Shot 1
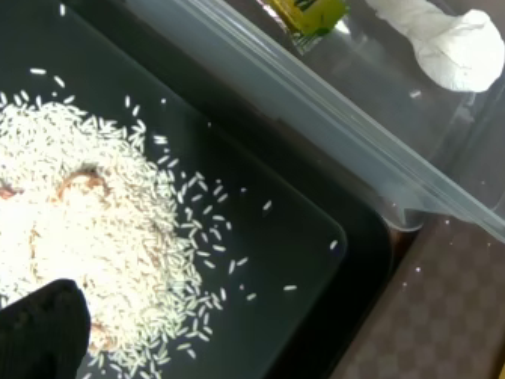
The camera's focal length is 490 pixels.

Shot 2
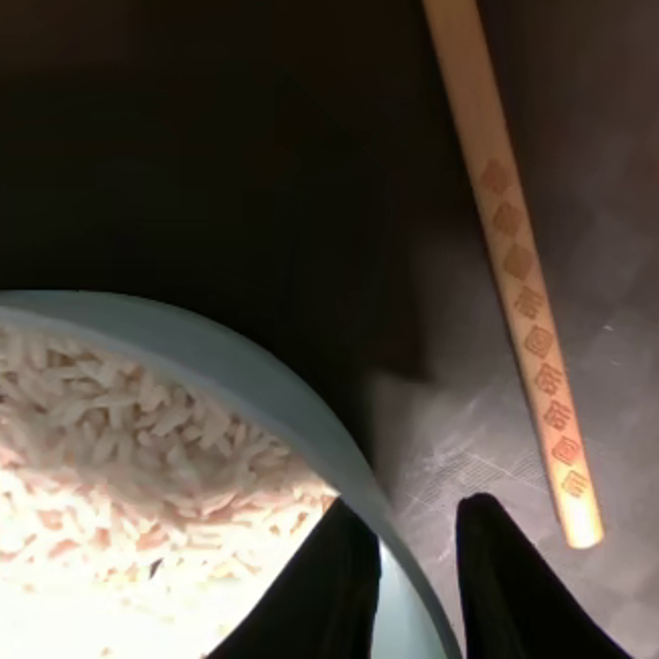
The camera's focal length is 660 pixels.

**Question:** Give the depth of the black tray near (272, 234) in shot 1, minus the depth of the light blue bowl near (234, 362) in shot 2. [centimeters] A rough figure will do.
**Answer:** 18 centimeters

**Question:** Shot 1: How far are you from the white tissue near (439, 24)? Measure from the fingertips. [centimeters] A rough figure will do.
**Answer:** 22 centimeters

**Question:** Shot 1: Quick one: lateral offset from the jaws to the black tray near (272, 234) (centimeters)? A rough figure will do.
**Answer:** 2 centimeters to the left

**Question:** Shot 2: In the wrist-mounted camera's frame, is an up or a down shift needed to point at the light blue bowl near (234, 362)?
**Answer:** up

